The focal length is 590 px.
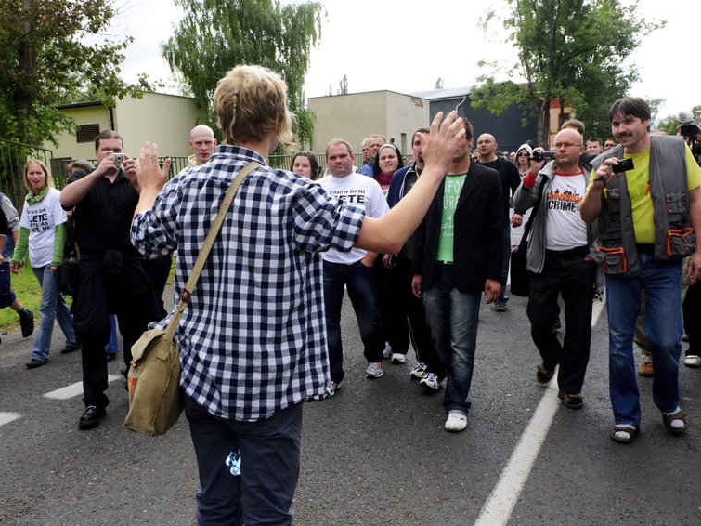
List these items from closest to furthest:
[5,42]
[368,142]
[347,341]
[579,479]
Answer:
[579,479] < [347,341] < [368,142] < [5,42]

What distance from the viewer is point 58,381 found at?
5289 millimetres

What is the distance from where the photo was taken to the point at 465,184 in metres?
4.11

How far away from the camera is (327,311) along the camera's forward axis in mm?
4849

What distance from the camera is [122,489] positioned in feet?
11.2

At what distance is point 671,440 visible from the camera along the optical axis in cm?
379

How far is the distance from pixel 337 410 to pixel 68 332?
132 inches

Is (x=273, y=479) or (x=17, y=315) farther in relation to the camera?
(x=17, y=315)

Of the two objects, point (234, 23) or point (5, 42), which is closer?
point (5, 42)

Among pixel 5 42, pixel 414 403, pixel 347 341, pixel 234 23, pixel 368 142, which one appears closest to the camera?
pixel 414 403

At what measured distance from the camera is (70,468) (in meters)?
3.69

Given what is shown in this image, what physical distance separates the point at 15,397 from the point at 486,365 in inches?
156

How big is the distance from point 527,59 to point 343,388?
34139mm

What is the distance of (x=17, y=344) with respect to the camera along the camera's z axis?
21.4ft

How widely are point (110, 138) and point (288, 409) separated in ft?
11.4

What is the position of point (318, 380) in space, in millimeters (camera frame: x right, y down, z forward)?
(-108, 398, 2014)

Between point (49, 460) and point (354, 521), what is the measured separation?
2.08 m

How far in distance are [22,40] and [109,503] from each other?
38.9ft

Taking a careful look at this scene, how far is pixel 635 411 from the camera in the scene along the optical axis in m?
3.80

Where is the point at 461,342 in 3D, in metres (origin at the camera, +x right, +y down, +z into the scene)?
(0.79, 0.56, 4.12)

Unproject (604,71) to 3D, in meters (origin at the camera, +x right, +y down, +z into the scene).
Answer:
(15.44, -11.64, 35.00)

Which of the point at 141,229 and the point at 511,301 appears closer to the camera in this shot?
the point at 141,229

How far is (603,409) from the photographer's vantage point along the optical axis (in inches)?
170
